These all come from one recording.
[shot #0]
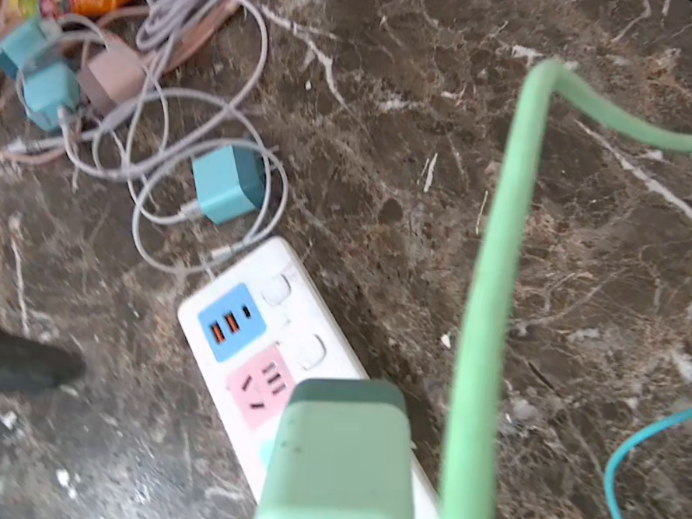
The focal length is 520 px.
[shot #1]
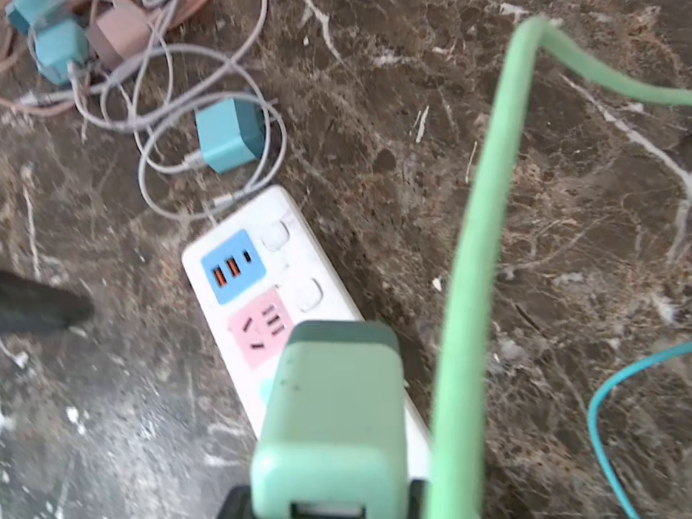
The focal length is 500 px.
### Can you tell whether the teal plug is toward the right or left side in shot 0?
left

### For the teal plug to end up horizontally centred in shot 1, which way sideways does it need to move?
right

